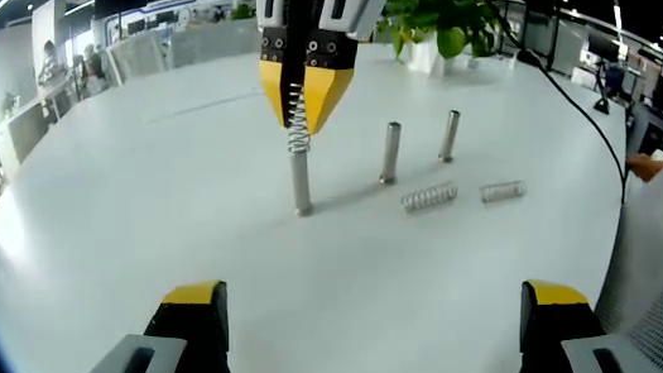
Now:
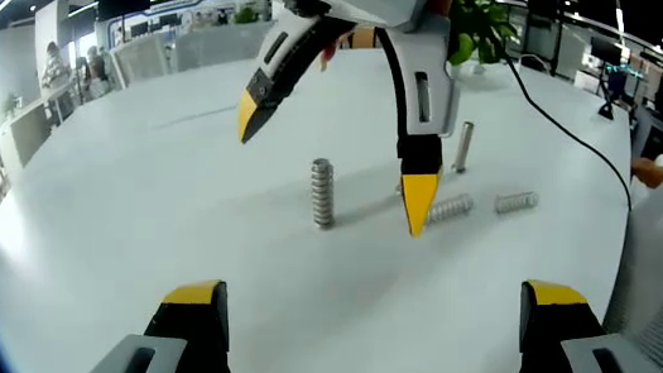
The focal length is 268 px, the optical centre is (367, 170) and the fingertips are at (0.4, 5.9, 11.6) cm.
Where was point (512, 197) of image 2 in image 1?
[499, 186]
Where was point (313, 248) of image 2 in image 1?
[302, 237]
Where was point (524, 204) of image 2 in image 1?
[512, 193]
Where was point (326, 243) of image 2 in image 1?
[313, 231]
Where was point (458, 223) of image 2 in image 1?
[443, 211]
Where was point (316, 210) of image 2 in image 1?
[297, 197]
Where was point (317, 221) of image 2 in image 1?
[301, 209]
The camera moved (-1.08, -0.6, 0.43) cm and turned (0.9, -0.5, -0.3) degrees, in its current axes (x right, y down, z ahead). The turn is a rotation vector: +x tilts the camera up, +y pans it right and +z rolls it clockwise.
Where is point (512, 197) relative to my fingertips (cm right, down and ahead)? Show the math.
In image 1: (499, 186)
Lens distortion: too large to triangulate
Estimated depth ≈ 23.7 cm
Right of the camera ≈ 14.4 cm
Down from the camera ≈ 2.7 cm
From the fingertips = (right, down, depth) - fingertips = (14.4, 2.7, 23.7) - (0.4, 5.9, 11.6) = (14.0, -3.2, 12.1) cm
Between the fingers? no
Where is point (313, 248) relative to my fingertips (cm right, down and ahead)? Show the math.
In image 1: (302, 237)
Lens distortion: small
With the camera's turn undone = (302, 237) rotated by (-0.9, 0.5, 0.3) degrees = (304, 241)
Disparity in x = 304 - 313 = -9 px, too small to triangulate
Estimated depth ≈ 19.1 cm
Right of the camera ≈ -4.0 cm
Down from the camera ≈ 5.8 cm
From the fingertips = (right, down, depth) - fingertips = (-4.0, 5.8, 19.1) - (0.4, 5.9, 11.6) = (-4.4, -0.1, 7.5) cm
Between the fingers? no
